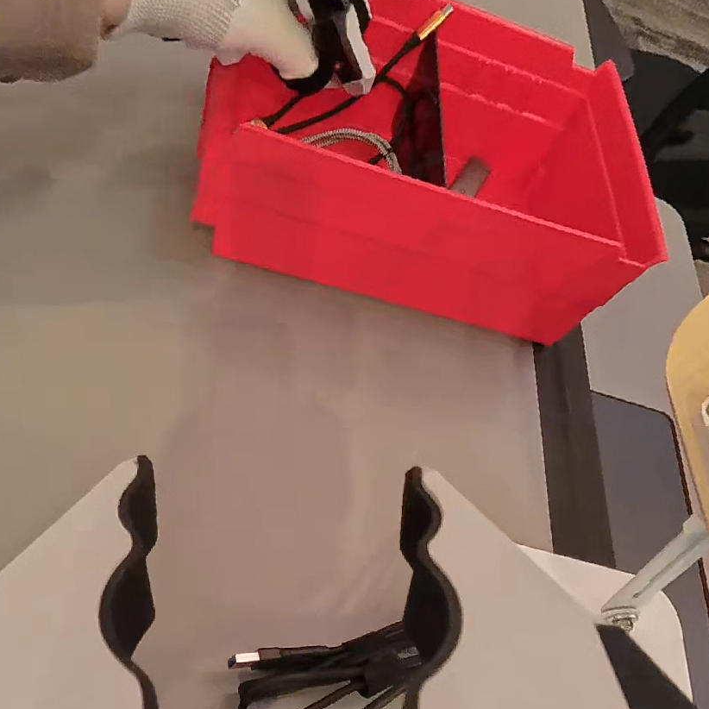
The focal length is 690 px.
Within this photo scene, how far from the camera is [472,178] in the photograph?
2.127 ft

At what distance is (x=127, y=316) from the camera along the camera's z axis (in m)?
0.435

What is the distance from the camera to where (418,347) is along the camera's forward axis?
0.515m

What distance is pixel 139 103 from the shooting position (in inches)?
22.17
